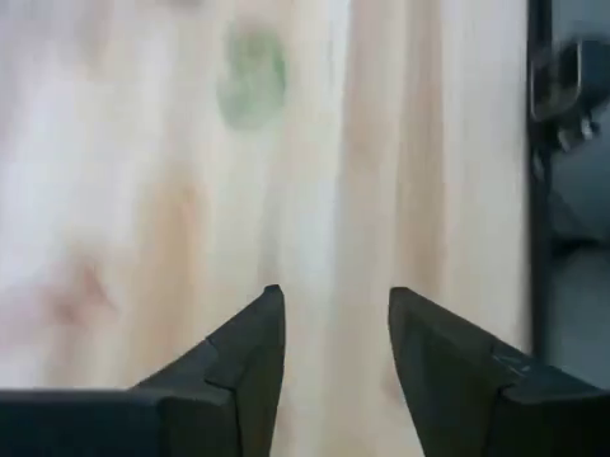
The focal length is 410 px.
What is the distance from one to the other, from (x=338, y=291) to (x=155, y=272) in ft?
0.41

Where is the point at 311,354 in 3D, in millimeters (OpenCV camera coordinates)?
(5, 85, 275)

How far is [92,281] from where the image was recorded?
0.880 feet

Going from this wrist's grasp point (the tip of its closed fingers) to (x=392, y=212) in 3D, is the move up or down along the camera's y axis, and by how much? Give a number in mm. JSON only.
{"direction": "up", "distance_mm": 31}

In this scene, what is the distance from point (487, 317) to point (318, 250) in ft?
0.42

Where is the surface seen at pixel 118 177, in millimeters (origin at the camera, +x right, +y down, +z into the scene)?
(-127, -35, 279)

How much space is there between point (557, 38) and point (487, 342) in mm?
334

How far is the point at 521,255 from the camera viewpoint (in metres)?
0.30

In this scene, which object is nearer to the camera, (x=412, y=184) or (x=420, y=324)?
(x=420, y=324)

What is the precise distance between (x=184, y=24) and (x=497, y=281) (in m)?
0.29

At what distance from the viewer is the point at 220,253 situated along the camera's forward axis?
10.95 inches

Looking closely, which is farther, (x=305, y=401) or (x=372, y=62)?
(x=372, y=62)

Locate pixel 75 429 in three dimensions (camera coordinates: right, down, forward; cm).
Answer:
(-2.0, 1.8, 3.6)

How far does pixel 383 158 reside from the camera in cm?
29.7

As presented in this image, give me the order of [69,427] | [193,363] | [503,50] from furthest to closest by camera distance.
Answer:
[503,50] > [193,363] > [69,427]

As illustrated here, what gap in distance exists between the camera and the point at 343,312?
280 mm

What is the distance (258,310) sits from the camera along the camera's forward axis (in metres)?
0.09

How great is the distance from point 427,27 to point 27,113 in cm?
29.6

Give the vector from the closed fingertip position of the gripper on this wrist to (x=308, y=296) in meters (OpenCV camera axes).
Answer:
(-0.007, 0.026, 0.170)

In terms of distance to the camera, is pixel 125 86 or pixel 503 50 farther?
pixel 503 50

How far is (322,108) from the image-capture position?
0.30 m

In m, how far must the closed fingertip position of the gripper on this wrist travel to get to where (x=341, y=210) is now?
0.18

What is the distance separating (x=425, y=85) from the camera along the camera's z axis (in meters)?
0.31

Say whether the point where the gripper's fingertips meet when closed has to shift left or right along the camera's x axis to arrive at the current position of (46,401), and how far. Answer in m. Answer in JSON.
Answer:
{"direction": "left", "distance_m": 0.031}

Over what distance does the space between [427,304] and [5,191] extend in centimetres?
29.2

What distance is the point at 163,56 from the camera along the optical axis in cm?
29.3

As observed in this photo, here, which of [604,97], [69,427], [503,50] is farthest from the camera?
[503,50]
